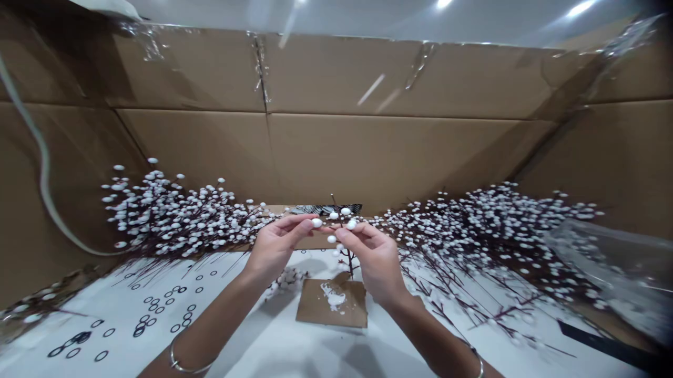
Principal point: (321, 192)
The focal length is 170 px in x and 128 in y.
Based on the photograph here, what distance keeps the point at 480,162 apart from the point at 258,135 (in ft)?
2.201

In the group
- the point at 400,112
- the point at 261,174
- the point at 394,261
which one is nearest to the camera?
the point at 394,261

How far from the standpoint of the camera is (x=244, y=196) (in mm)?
547

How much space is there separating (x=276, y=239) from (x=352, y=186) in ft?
1.268

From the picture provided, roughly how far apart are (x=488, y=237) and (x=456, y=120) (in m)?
0.427

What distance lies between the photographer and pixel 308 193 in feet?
1.847

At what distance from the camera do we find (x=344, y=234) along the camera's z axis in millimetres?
203

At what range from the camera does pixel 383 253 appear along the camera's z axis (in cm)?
19.1

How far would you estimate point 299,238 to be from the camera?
221 millimetres

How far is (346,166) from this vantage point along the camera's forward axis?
1.658 feet

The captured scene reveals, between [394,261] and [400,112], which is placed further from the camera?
[400,112]

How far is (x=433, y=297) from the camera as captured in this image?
34.9 centimetres

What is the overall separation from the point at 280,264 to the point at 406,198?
0.525 m

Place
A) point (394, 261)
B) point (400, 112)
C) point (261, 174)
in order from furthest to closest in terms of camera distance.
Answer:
1. point (261, 174)
2. point (400, 112)
3. point (394, 261)

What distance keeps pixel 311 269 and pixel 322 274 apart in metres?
0.032

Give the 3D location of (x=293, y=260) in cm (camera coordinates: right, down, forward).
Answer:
(-7.3, 23.6, 43.4)

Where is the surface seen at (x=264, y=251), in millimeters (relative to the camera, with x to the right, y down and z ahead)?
(-72, 99, 207)

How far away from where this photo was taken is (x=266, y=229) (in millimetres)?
236

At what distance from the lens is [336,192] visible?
0.563 m

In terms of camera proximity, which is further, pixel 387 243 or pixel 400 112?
pixel 400 112

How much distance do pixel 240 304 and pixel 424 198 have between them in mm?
642

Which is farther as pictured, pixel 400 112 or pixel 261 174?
pixel 261 174

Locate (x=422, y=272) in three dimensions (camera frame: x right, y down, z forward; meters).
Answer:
(0.250, 0.265, 0.412)
